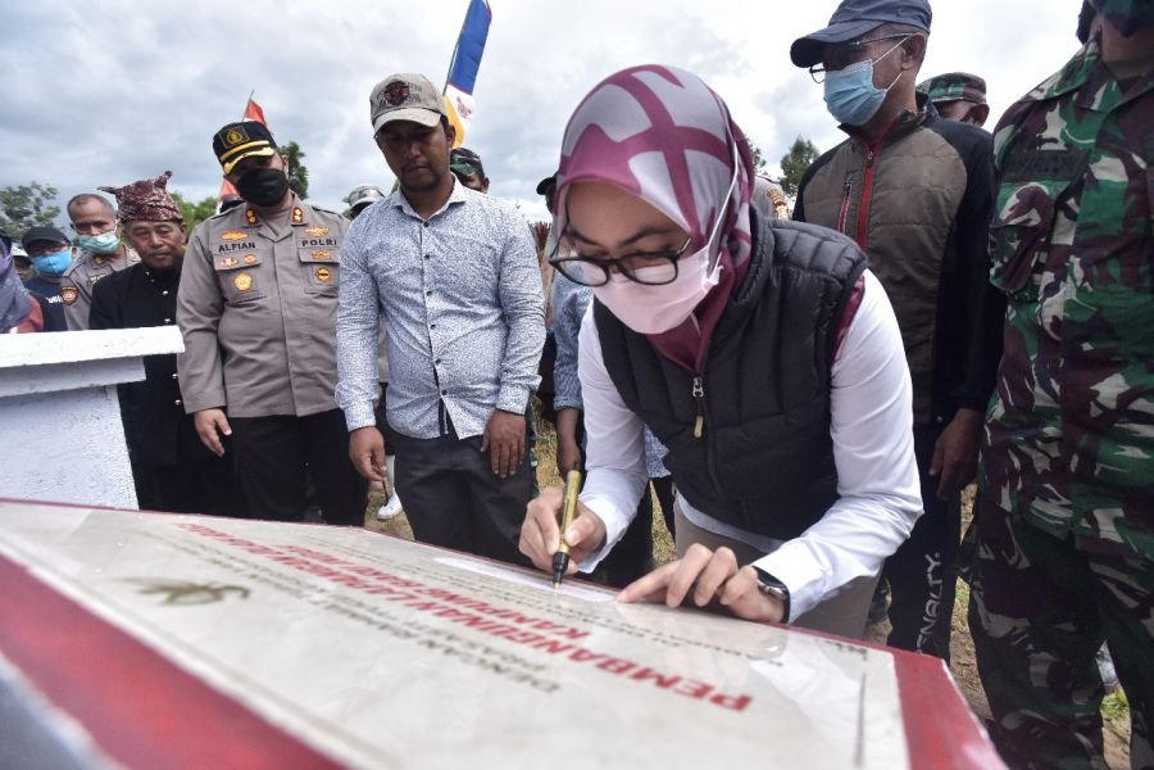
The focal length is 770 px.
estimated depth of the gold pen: 813 millimeters
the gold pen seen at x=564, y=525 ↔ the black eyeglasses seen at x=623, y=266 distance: 283 millimeters
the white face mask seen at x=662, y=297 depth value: 833 millimeters
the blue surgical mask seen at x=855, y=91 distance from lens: 1411 millimeters
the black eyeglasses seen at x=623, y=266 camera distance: 816 millimeters
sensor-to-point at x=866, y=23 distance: 1399 millimeters
